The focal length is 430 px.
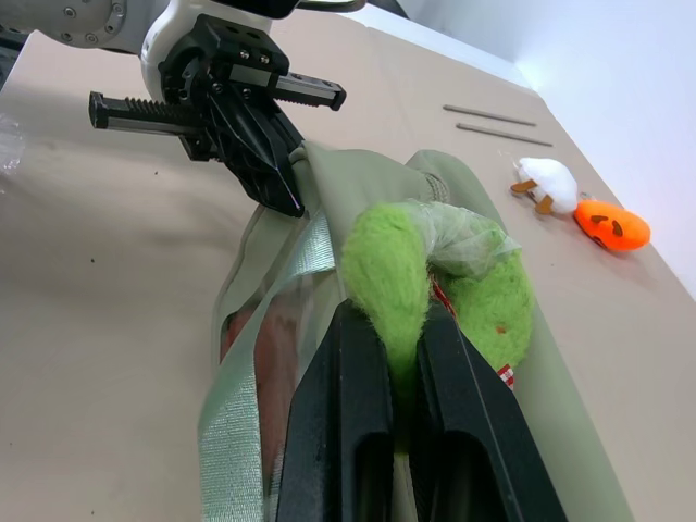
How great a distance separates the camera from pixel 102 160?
1.025 feet

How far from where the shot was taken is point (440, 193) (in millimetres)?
160

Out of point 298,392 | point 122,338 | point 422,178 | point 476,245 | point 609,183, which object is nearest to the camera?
point 298,392

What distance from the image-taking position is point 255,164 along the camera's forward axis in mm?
189

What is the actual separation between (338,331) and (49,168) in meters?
0.307

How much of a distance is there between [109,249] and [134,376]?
8.9cm

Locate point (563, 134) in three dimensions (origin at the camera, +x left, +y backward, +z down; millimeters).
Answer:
(-412, -800, -236)

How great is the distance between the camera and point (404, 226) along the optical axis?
0.278ft

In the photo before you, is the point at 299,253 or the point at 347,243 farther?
the point at 299,253

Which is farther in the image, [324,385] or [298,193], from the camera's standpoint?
[298,193]

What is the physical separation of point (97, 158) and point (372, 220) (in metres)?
0.300

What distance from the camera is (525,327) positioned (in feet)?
0.387

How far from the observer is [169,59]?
201 mm

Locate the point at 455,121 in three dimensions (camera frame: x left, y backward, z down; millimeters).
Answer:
(-160, -617, -200)

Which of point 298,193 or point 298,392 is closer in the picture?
point 298,392

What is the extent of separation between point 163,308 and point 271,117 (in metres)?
0.133

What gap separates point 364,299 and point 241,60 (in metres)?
0.163

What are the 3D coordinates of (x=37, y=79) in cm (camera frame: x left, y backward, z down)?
(24.3, -33.8, -14.4)

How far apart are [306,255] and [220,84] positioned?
0.113 meters

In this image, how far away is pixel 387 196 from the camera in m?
0.144

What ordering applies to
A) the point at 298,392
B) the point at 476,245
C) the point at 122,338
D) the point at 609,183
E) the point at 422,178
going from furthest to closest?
the point at 609,183, the point at 122,338, the point at 422,178, the point at 476,245, the point at 298,392

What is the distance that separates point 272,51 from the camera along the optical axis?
0.206 meters

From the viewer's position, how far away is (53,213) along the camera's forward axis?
0.891 feet
